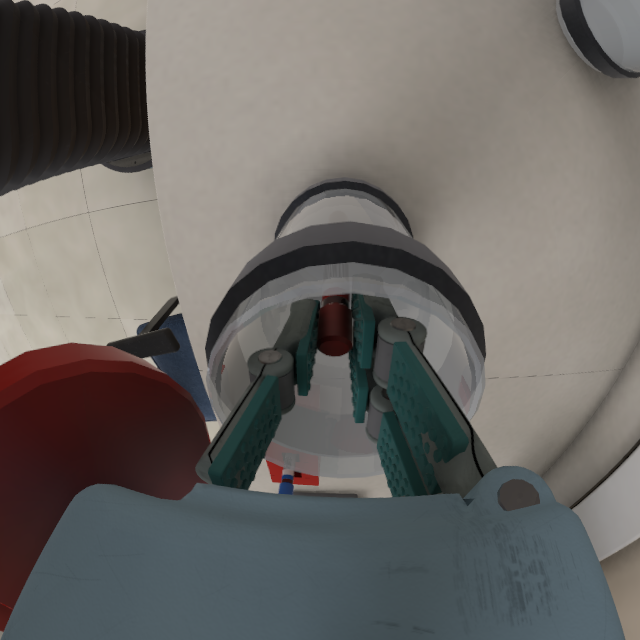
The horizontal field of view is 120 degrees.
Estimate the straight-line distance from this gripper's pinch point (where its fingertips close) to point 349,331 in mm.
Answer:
7

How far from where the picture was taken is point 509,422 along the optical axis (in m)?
0.349

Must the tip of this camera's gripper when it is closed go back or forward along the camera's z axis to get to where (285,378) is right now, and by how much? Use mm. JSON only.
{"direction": "back", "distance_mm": 37}

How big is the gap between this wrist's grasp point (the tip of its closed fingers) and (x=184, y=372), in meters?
0.946

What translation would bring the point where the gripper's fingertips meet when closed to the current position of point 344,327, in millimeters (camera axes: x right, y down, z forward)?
(4, -3, -5)

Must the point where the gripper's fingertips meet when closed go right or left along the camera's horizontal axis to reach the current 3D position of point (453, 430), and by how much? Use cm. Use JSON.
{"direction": "right", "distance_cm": 1.9}

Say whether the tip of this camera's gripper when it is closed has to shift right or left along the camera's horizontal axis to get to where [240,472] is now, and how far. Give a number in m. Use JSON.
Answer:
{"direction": "left", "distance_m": 0.025}

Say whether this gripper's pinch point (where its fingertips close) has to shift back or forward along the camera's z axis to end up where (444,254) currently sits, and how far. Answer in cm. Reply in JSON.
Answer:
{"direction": "forward", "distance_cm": 10.4}

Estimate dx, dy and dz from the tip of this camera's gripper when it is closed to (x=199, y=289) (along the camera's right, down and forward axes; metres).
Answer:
(-0.117, -0.035, 0.136)

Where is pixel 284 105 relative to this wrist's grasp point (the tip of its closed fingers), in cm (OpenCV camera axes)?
(-3.1, -15.8, 4.9)

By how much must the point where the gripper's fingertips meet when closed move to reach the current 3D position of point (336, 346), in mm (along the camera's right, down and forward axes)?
(0, 4, -5)

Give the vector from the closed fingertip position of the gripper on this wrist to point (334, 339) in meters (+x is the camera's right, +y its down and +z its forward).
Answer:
(-0.001, 0.001, -0.009)

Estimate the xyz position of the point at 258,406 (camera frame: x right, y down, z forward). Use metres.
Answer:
(-0.016, 0.023, 0.077)

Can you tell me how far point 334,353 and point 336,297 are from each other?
2.5cm

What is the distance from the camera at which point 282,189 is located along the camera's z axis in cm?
21.5

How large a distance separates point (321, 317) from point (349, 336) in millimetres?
15

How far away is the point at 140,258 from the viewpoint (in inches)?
48.35

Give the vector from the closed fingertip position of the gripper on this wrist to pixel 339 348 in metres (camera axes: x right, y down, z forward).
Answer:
(0.002, 0.005, -0.004)

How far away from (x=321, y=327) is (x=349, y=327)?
0.012m

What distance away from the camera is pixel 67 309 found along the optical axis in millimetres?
1423
